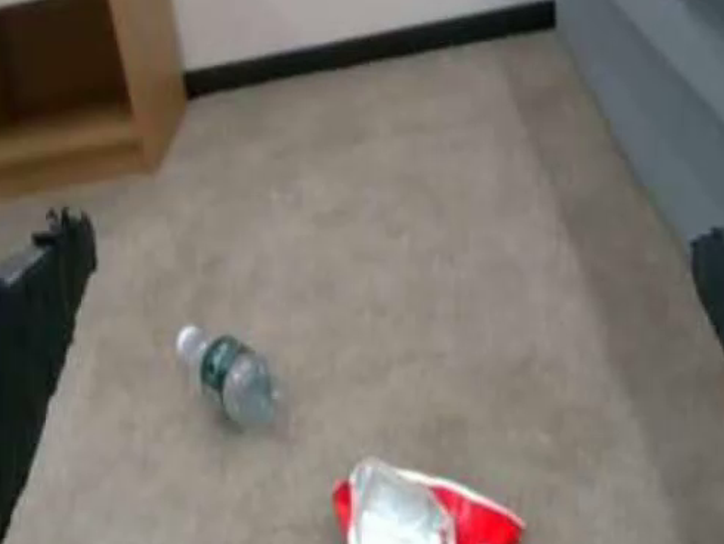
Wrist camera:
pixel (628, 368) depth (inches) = 30
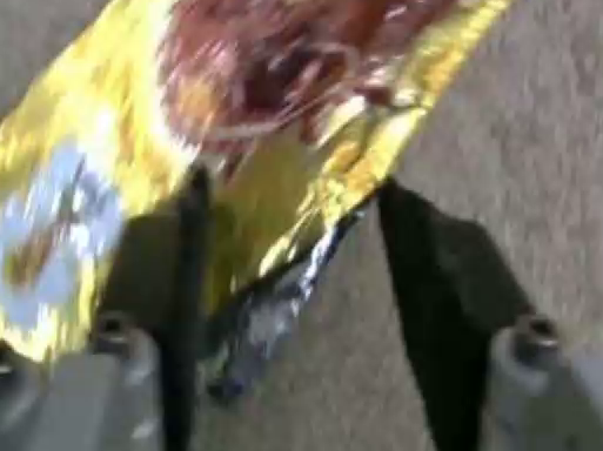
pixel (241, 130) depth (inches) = 5
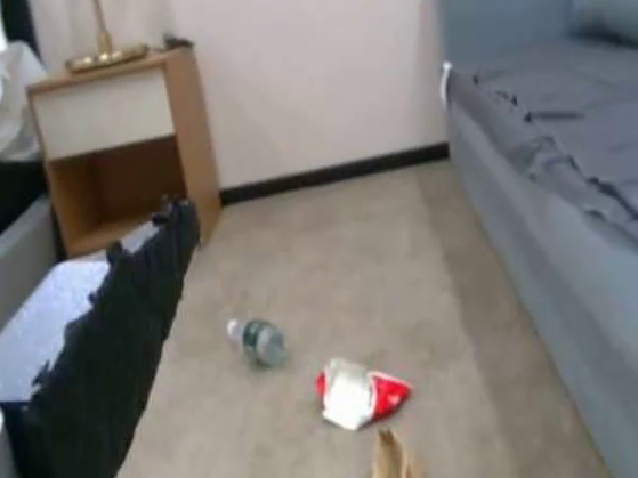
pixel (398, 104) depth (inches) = 76
